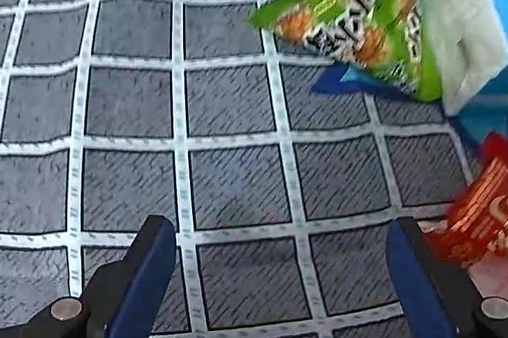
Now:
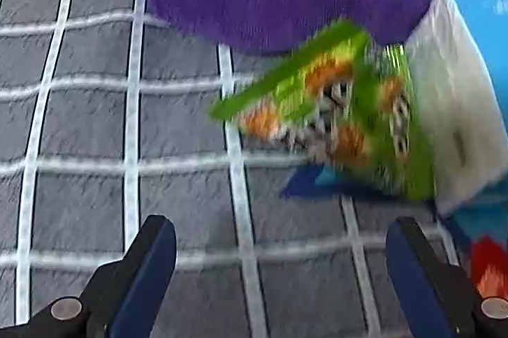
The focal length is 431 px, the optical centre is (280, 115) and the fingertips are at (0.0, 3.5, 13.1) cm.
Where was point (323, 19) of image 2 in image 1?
out of view
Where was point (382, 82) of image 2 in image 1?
out of view
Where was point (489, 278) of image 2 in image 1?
[496, 168]
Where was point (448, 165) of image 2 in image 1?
[454, 70]
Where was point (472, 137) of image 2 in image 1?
[474, 43]
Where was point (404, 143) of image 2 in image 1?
[417, 49]
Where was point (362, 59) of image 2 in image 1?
out of view
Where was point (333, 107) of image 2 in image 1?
[361, 9]
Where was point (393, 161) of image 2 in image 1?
[408, 63]
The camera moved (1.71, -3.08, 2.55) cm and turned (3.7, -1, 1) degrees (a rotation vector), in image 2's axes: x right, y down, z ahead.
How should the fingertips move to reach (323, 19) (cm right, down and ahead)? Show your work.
Match in image 1: out of view, so can't triangulate
Depth by eye ~ 18.7 cm
Right of the camera = (x - centre x) * depth / focal length = (323 - 280) * 18.7 / 431 = 1.9 cm
Down from the camera = (y - centre y) * depth / focal length = (19 - 115) * 18.7 / 431 = -4.2 cm
From the fingertips = (right, down, depth) - fingertips = (1.9, -4.2, 18.7) - (0.0, 3.5, 13.1) = (1.9, -7.7, 5.6) cm
Between the fingers? no
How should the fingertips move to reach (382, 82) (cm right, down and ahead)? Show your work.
Match in image 1: out of view, so can't triangulate
Depth by eye ~ 15.3 cm
Right of the camera = (x - centre x) * depth / focal length = (382 - 280) * 15.3 / 431 = 3.6 cm
Down from the camera = (y - centre y) * depth / focal length = (82 - 115) * 15.3 / 431 = -1.2 cm
From the fingertips = (right, down, depth) - fingertips = (3.6, -1.2, 15.3) - (0.0, 3.5, 13.1) = (3.6, -4.7, 2.2) cm
Between the fingers? no
